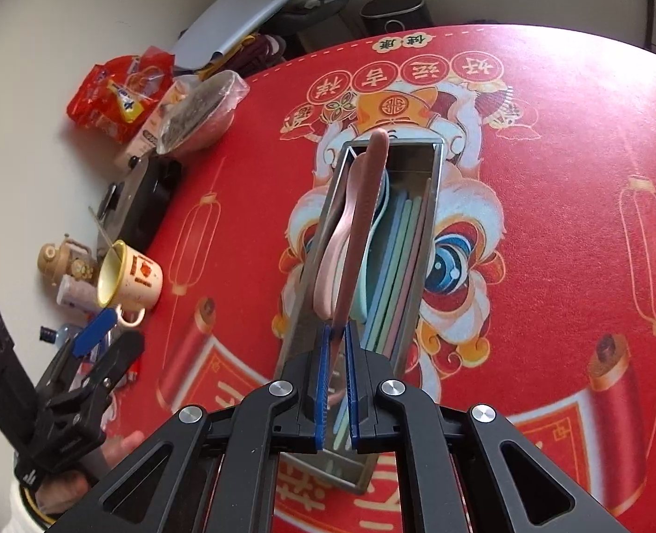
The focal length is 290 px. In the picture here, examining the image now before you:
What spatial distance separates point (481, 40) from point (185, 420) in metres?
0.506

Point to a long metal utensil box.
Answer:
[427, 216]

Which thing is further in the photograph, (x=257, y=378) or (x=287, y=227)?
(x=287, y=227)

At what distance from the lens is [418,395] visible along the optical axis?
0.242ft

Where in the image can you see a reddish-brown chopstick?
(364, 230)

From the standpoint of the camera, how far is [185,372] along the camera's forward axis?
0.312 meters

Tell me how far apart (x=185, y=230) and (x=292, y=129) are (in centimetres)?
22.2

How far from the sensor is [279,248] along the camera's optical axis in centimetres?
30.5

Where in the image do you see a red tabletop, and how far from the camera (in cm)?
[550,235], 18.4 cm

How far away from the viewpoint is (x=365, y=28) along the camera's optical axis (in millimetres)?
820

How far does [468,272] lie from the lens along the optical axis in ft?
0.689

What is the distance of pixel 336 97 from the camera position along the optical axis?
35.3 cm

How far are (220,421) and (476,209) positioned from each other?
0.783 ft

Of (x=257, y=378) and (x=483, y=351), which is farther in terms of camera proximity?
(x=257, y=378)

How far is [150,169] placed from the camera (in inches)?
17.47

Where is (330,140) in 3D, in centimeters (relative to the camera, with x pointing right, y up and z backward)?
(0.2, 15.3, -32.6)

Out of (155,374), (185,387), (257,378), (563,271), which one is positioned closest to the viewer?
(563,271)

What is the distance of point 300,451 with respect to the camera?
0.066 metres

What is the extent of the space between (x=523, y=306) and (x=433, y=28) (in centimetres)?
44.9

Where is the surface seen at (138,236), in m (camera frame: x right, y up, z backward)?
(-0.335, 0.051, -0.429)
